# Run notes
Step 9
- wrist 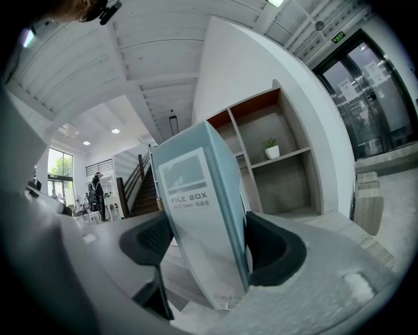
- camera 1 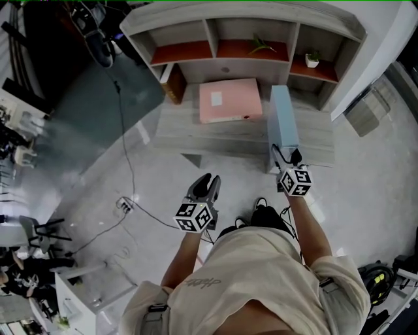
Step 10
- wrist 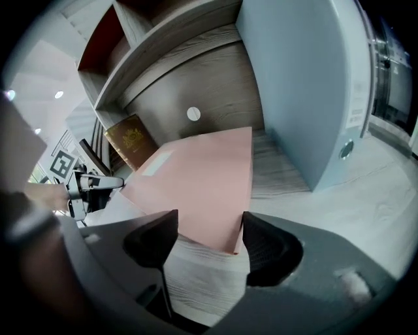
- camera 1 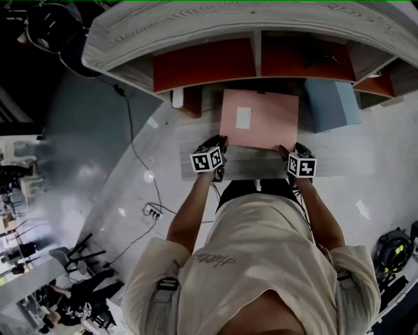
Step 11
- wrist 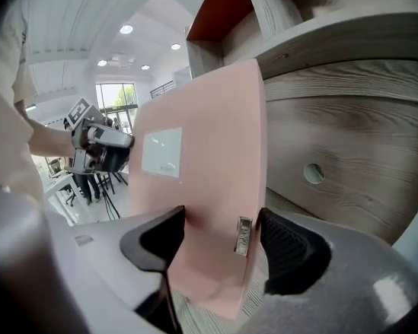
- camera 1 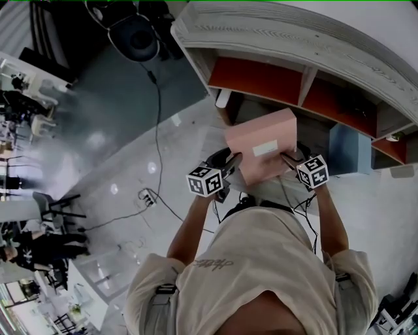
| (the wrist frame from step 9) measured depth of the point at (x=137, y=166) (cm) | 372.2 |
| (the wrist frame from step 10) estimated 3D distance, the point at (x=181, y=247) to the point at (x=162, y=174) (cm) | 12.3 |
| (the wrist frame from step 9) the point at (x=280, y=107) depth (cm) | 38.2 |
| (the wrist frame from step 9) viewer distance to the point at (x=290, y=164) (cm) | 39.6 |
